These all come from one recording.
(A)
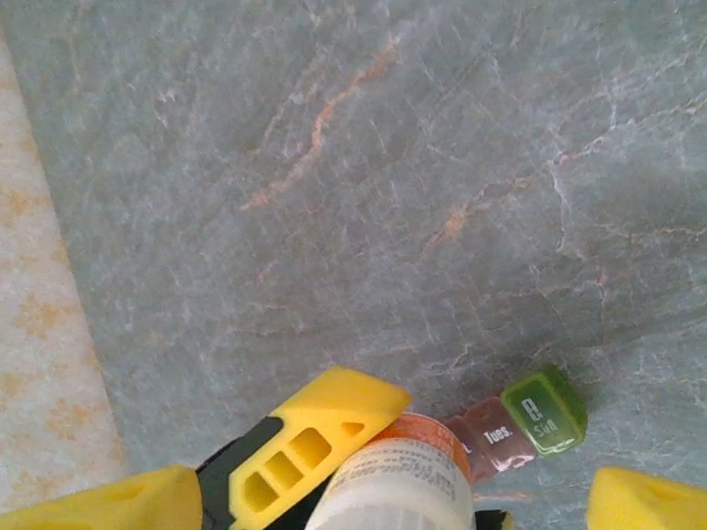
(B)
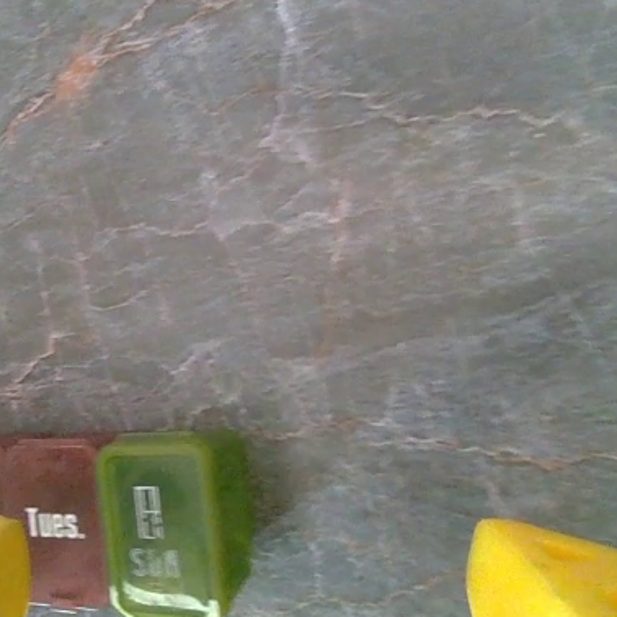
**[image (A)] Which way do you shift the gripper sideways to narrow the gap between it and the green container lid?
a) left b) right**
b) right

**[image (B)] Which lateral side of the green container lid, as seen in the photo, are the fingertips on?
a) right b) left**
a) right

